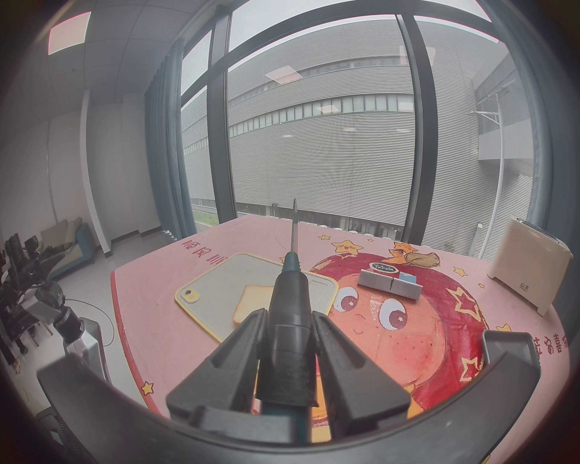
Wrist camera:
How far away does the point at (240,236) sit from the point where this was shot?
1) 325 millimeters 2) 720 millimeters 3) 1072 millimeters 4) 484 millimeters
4)
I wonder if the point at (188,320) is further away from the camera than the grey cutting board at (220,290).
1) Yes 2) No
2)
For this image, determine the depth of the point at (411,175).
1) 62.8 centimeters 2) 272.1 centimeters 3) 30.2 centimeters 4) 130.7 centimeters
1)
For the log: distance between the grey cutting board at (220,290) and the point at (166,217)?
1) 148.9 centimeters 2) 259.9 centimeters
2)
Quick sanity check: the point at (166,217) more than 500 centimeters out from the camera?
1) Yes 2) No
2)
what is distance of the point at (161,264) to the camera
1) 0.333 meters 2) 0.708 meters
1)
